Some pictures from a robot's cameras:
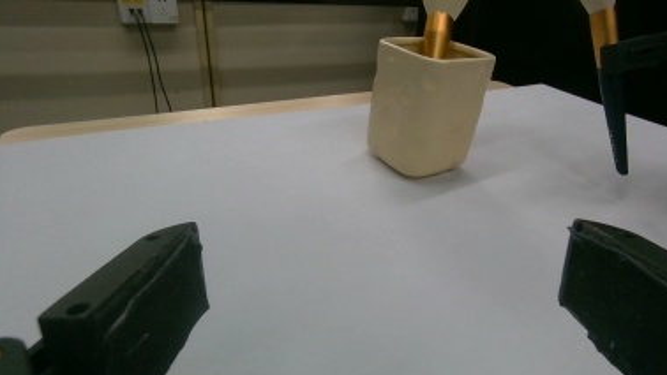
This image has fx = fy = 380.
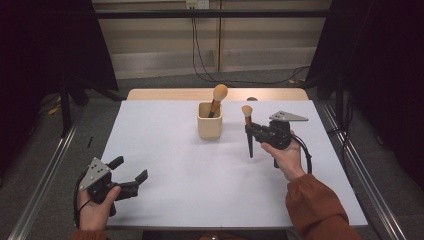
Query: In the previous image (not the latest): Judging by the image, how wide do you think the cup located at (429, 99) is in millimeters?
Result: 96 millimetres
